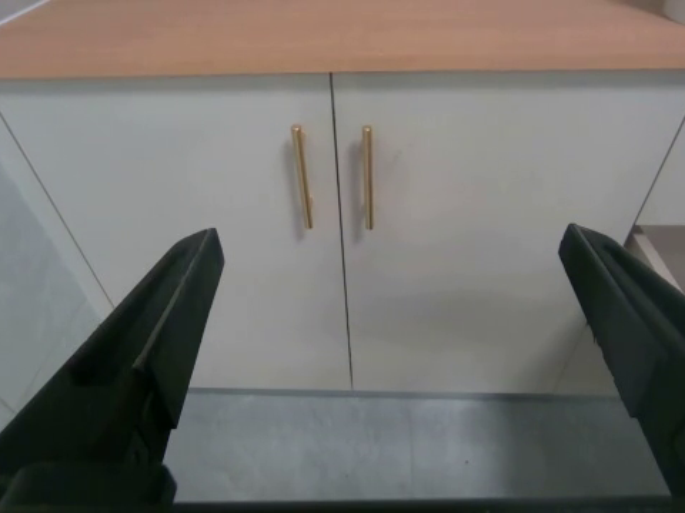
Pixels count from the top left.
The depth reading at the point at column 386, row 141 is 56.4 centimeters.
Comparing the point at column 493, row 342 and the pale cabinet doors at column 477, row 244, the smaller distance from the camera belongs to the pale cabinet doors at column 477, row 244.
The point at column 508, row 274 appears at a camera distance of 71.1 centimeters.
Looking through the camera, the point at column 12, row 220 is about 63.6 centimeters away.
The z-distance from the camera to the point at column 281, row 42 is 53.2 centimeters.
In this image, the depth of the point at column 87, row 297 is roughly 78.9 centimeters.
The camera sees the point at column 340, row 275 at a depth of 73.4 centimeters.
